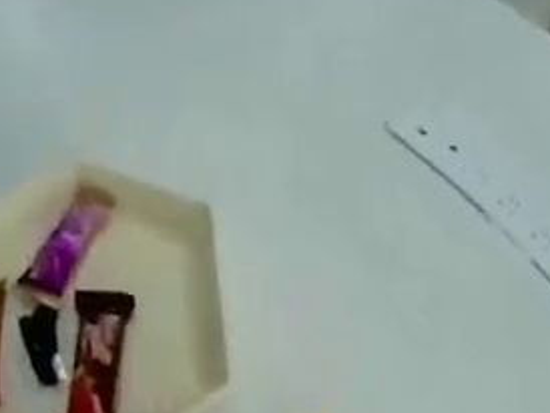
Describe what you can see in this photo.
A beige, angular tray sits at the lower left of a pale surface, holding a few small items that look like wrapped snacks in purple, black, and brown with red. At the right is part of a flat white object with a dark edge and some small dark marks. The picture is rather blurry.
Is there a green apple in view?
No, there isn't.
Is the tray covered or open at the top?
The tray is open at the top.
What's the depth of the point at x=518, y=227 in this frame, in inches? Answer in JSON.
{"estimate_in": 12.9}
